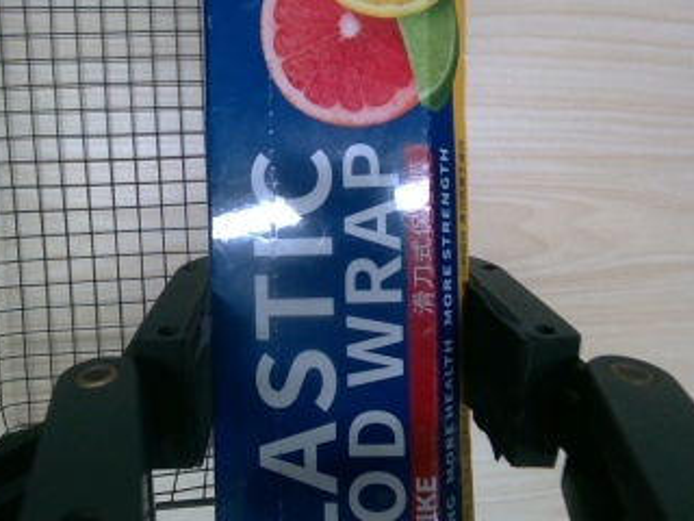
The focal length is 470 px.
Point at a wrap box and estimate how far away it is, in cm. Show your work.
Pixel: (335, 270)
Edges: (211, 260), (458, 260)
Span in the image = 458 - 211 = 247 px
Actual span: about 3.8 cm
Distance = focal length * actual span / span in the image = 470 * 3.8 / 247 = 7.2 cm
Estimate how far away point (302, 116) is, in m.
0.072
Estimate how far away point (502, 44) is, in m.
0.265
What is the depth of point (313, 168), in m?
0.072
